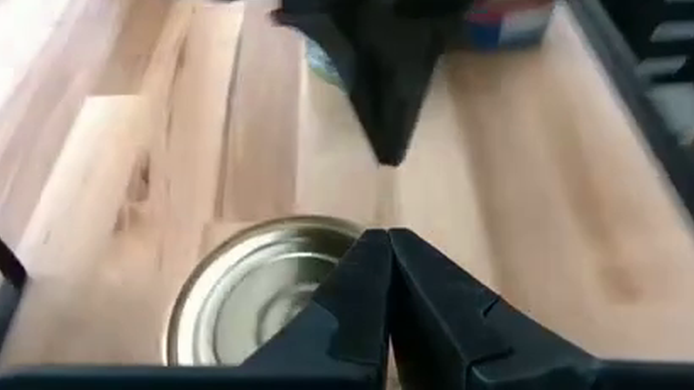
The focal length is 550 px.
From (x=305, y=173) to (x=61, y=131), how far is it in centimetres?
14.8

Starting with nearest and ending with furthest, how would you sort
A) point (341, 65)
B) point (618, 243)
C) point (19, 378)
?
point (19, 378), point (341, 65), point (618, 243)

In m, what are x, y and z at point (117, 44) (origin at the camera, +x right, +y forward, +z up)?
(-0.156, 0.366, 0.102)

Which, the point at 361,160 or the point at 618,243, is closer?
the point at 618,243

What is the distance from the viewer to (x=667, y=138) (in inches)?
11.04

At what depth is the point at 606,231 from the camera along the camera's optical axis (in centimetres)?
24.6

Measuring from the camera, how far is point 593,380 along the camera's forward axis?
3.7cm

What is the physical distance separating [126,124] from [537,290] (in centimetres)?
23.4

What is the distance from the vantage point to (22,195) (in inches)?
10.95

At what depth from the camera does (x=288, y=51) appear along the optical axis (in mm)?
348

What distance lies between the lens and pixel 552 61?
32.7cm

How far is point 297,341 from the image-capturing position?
63mm

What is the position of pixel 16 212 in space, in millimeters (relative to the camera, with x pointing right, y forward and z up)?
(-165, 271, -9)

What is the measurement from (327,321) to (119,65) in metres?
0.33

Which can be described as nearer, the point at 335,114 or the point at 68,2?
the point at 335,114

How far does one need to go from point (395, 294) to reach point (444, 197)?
0.18 m

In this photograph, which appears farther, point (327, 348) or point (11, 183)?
point (11, 183)

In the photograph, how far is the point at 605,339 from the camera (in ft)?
0.70

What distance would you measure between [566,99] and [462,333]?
27.1 centimetres

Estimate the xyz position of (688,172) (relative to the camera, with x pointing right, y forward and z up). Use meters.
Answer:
(0.165, 0.265, 0.011)

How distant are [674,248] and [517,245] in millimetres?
67

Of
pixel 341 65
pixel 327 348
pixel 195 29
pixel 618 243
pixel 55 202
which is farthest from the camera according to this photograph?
pixel 195 29

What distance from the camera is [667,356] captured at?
0.21 metres
